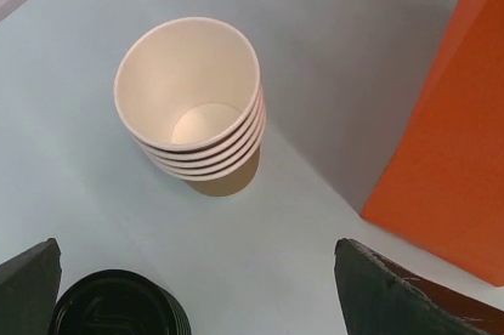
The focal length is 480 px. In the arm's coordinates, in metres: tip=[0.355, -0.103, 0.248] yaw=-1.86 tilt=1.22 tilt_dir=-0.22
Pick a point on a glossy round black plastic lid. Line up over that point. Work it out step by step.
Glossy round black plastic lid: pixel (119, 334)
Spot straight below the gripper: (263, 316)
Gap right in the image ≈ -0.091 m
Gap up in the image ≈ -0.014 m
Image right, in the arm's axes = (cos(yaw), sin(yaw)) = (cos(-1.86), sin(-1.86)) = (-0.285, -0.958)
Image up, in the arm's axes = (-sin(yaw), cos(yaw)) = (0.958, -0.285)
Move = gap right * image right + gap up * image up = -0.091 * (-0.285, -0.958) + (-0.014) * (0.958, -0.285) = (0.013, 0.091) m
Target = tip + move = (0.355, -0.103) + (0.013, 0.091) = (0.368, -0.012) m
Distance to move = sqrt(0.013^2 + 0.091^2) = 0.092 m
Lined up before moving (within 0.02 m)? 0.092 >= 0.02, so no
